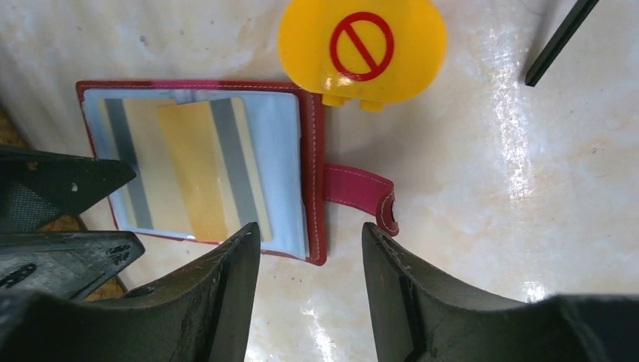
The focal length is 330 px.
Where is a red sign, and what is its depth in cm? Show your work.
Pixel: (358, 16)
Endpoints: (329, 46), (393, 46)
Apparent size = 393 - 329 = 64 px
Actual size ≈ 2.4 cm
Distance = focal length * actual size / apparent size = 330 * 2.4 / 64 = 12.4 cm
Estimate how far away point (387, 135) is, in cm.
16.1
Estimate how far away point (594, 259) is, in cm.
15.5
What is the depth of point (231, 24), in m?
0.16
